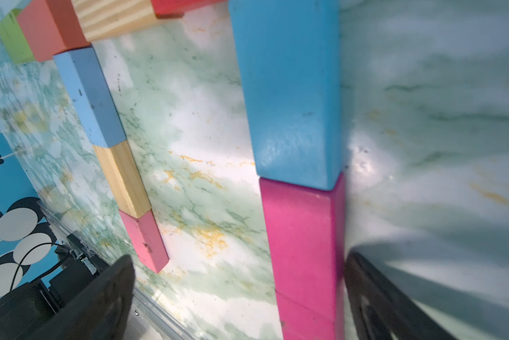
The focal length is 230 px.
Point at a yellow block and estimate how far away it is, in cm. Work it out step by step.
Position in the image: (116, 159)
Edges: (111, 147), (137, 218)
Size in the image = sqrt((137 - 111)^2 + (218 - 147)^2) = 76 px
Real size ≈ 5.4 cm
Distance = focal length * real size / size in the image = 230 * 5.4 / 76 = 16.3 cm
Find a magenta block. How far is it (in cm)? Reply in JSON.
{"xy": [141, 227], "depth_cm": 17.6}
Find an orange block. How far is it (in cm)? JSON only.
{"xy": [48, 22], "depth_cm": 12.9}
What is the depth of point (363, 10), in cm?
6.0
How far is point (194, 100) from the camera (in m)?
0.108
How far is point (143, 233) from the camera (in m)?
0.178
